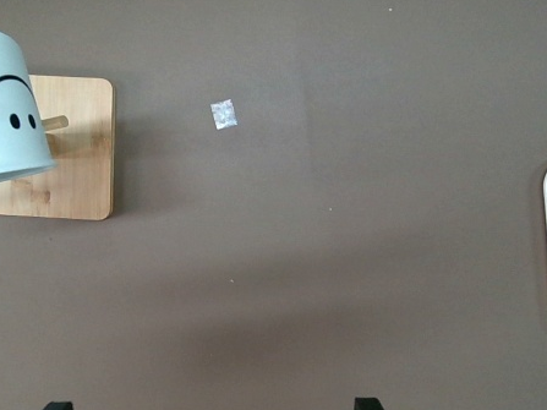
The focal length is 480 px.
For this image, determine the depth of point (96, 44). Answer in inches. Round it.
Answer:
21 in
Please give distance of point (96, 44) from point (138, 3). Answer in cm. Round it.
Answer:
7 cm
